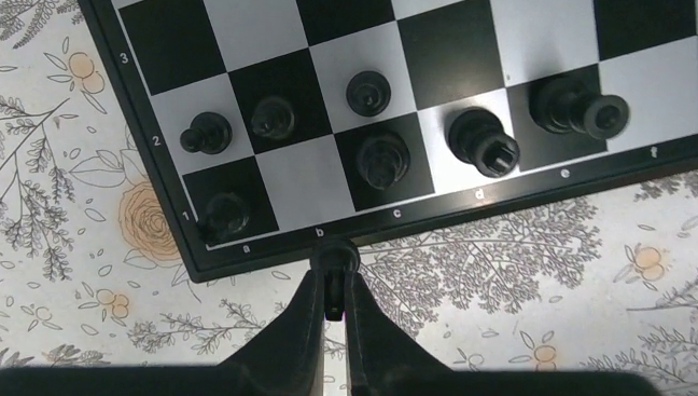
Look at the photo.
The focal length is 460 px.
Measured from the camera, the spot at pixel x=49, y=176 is 21 cm away.
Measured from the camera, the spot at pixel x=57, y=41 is 19 cm away.
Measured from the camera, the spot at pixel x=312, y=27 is 16 cm away.
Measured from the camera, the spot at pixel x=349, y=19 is 16 cm away.
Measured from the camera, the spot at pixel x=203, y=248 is 19 cm away.
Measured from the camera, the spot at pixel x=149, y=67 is 17 cm away.
